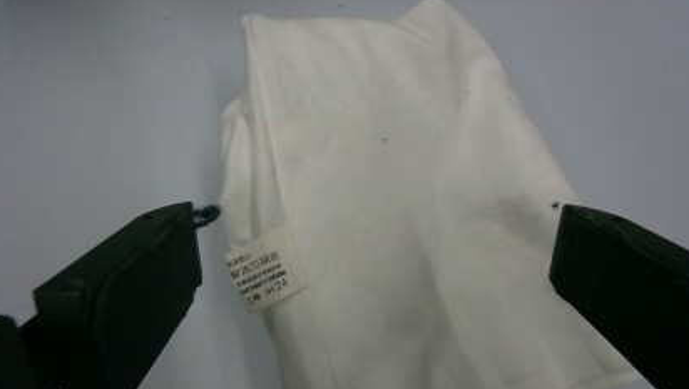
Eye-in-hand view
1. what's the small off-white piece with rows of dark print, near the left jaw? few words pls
a sewn-on fabric tag
2. Can you see whether the spot at pixel (x=569, y=368) or the spot at pixel (x=599, y=293) is farther from the camera?
The spot at pixel (x=569, y=368).
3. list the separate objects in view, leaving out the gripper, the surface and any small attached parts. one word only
cloth
4. Which has the lower depth value, the cloth located at (x=390, y=186) or the spot at pixel (x=221, y=50)?
The cloth located at (x=390, y=186).
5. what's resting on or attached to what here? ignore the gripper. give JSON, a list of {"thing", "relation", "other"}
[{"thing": "white folded cloth", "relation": "on", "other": "pale grey surface"}, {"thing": "printed tag", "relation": "attached to", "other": "white folded cloth"}]
